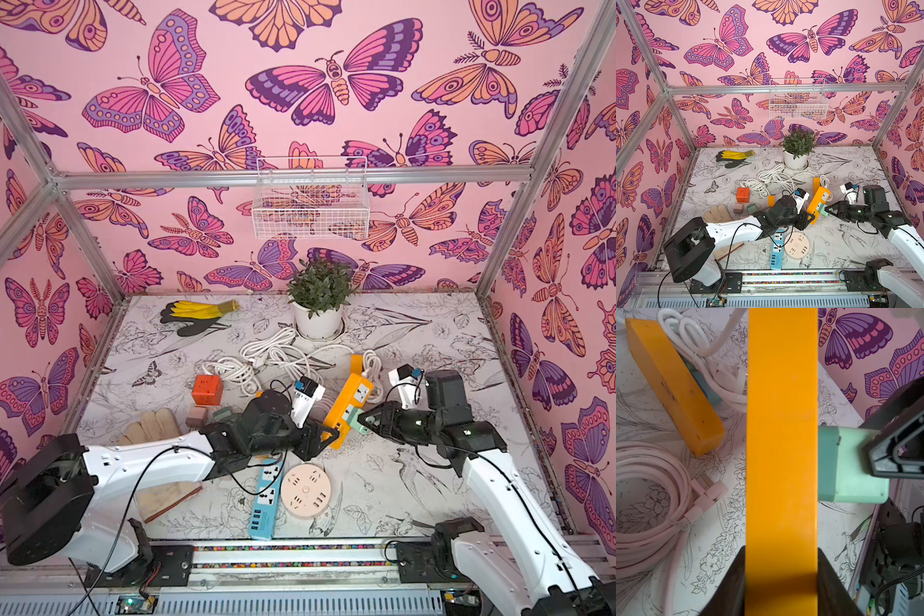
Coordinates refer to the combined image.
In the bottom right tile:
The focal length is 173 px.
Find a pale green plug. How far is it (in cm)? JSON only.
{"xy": [845, 465], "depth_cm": 8.9}
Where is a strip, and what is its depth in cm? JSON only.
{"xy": [781, 441], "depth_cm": 6.9}
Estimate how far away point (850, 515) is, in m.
0.324
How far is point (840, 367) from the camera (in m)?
0.499
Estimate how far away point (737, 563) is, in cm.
7.9
